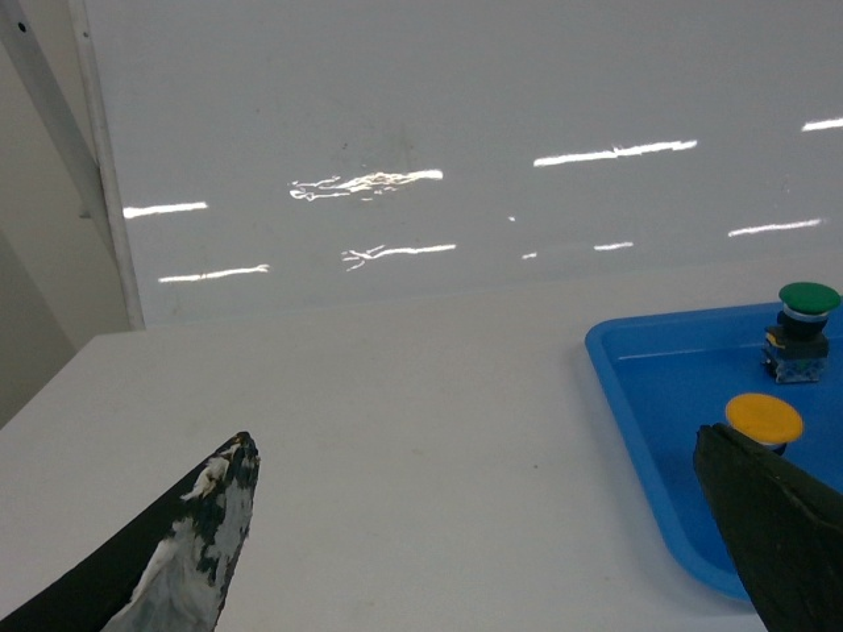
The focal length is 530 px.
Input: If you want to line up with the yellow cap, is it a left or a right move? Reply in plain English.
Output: From the hand's current position, the yellow cap is to the right.
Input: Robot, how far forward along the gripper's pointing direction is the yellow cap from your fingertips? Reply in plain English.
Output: Looking down the gripper's axis, the fingertips are behind the yellow cap by 16.0 cm.
